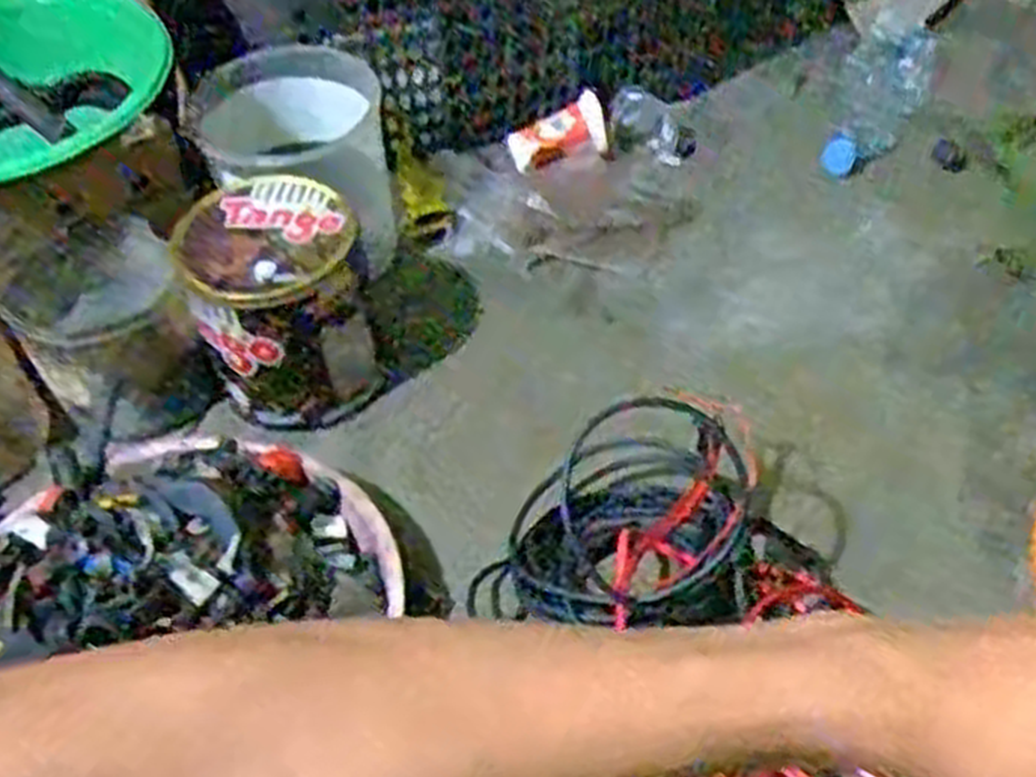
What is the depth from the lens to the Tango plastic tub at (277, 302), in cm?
101.2
